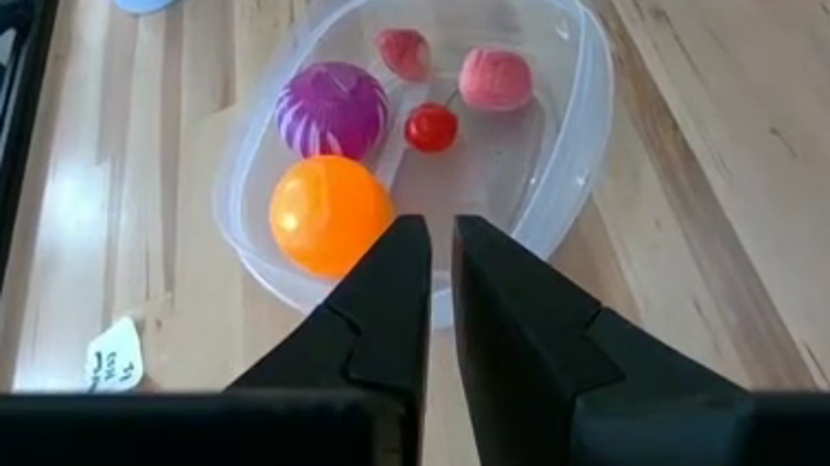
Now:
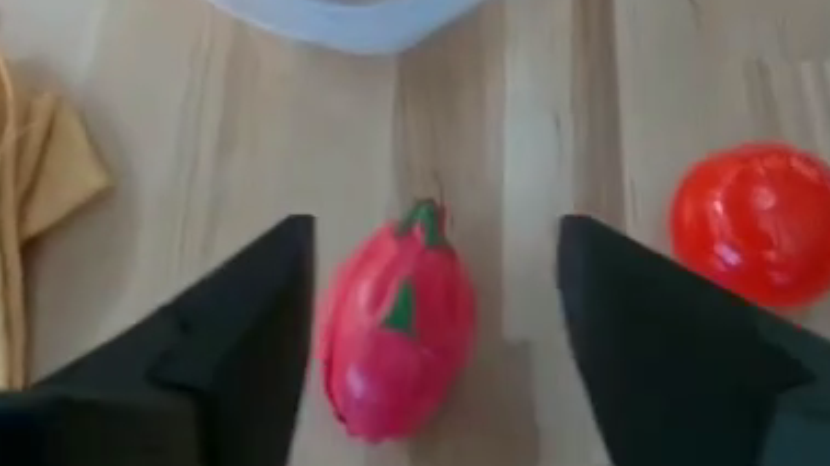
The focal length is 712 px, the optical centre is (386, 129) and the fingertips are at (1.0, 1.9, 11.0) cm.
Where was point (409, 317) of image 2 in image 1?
out of view
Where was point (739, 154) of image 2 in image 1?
out of view
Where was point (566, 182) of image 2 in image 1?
[734, 365]
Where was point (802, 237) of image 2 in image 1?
out of view
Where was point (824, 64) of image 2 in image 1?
out of view
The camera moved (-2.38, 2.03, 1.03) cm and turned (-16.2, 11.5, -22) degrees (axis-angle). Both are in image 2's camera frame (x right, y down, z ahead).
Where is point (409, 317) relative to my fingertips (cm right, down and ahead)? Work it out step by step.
Match in image 1: out of view, so can't triangulate
Depth by eye ≈ 20.4 cm
Right of the camera = (x − centre x) × depth / focal length = (409 − 386) × 20.4 / 712 = 0.7 cm
Down from the camera = (y − centre y) × depth / focal length = (317 − 129) × 20.4 / 712 = 5.4 cm
Offset = (right, down, depth) − fingertips = (0.7, 5.4, 20.4) − (1.0, 1.9, 11.0) = (-0.3, 3.5, 9.4) cm
Between the fingers? no
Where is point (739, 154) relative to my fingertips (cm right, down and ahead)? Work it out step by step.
Match in image 1: out of view, so can't triangulate
Depth by eye ≈ 22.7 cm
Right of the camera = (x − centre x) × depth / focal length = (739 − 386) × 22.7 / 712 = 11.3 cm
Down from the camera = (y − centre y) × depth / focal length = (154 − 129) × 22.7 / 712 = 0.8 cm
Offset = (right, down, depth) − fingertips = (11.3, 0.8, 22.7) − (1.0, 1.9, 11.0) = (10.3, -1.1, 11.7) cm
Between the fingers? no
